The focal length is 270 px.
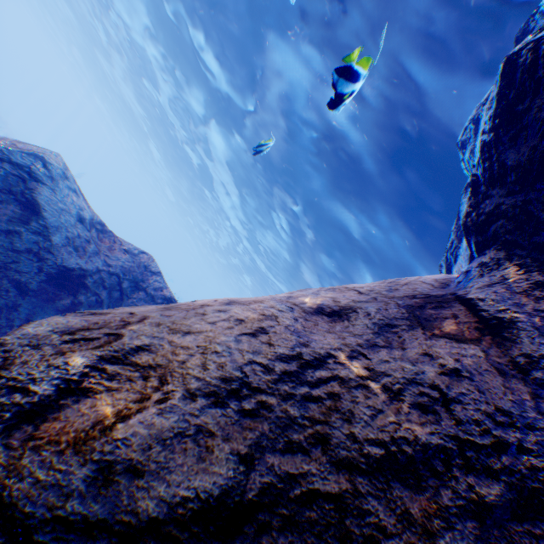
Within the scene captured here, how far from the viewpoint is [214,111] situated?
49.8ft

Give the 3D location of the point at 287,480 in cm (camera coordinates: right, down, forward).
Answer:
(7, 89, 116)

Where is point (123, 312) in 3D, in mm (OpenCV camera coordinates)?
(-1109, 302, 2033)

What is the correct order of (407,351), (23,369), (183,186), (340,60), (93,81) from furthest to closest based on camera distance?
(93,81)
(183,186)
(340,60)
(407,351)
(23,369)

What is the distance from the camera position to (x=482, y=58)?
5.21m

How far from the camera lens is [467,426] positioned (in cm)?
143

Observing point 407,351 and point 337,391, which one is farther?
point 407,351

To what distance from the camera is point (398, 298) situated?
8.08 feet

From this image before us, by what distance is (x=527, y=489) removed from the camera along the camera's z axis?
49.7 inches

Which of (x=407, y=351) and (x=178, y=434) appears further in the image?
(x=407, y=351)

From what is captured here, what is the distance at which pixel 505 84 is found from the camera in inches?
86.9

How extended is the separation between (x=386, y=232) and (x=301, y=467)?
10.00 m

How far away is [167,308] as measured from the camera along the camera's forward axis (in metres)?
2.08

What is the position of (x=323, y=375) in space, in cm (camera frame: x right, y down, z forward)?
(30, 59, 156)

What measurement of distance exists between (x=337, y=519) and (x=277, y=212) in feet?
52.2

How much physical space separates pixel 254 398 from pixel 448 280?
7.56 ft

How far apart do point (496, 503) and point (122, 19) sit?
26.5 metres

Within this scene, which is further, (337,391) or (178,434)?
(337,391)

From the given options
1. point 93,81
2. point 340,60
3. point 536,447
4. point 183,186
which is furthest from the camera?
point 93,81

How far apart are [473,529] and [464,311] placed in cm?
130

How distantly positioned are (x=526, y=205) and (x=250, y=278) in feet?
103

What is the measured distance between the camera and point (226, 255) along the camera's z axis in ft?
120

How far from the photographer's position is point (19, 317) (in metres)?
4.41
